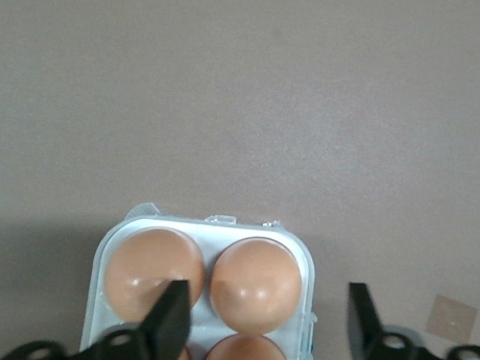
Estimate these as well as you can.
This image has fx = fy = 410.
| sensor-to-box at (119, 247) distance | 17.8 cm |
| lateral gap from the fingertips to the box at (119, 247) | 6.8 cm to the left |
| the box at (119, 247) up/down from approach axis (gripper frame) | 1.6 cm up |
